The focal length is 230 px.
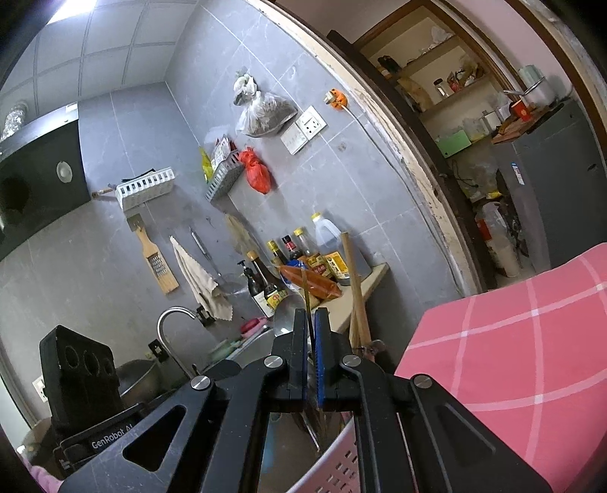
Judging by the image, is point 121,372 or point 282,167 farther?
point 282,167

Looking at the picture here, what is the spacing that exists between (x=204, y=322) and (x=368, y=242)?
25.95 inches

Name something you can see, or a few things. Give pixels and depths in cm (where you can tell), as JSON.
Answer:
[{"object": "grey tiled wall", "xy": [152, 125], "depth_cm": 88.7}, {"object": "thin yellowish stick", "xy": [304, 288]}]

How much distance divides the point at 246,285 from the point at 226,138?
637 mm

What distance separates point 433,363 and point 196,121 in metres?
1.326

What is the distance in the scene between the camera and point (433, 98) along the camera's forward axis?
51.38 inches

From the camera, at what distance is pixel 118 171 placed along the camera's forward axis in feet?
2.420

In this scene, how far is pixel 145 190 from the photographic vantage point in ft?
2.361

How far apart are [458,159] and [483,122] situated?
1.267ft

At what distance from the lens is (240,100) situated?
649 millimetres

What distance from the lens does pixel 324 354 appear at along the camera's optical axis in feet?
0.268

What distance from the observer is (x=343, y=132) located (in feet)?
1.999

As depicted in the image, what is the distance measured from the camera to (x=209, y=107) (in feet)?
2.867

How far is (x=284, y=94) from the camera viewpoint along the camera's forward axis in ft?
2.120

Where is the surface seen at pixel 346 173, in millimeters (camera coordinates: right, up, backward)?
(126, 247, -669)

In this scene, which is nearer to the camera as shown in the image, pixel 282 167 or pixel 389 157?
pixel 389 157

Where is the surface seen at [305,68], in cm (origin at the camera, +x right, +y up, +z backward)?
(0.3, 58.4, -55.7)

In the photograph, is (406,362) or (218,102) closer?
(406,362)
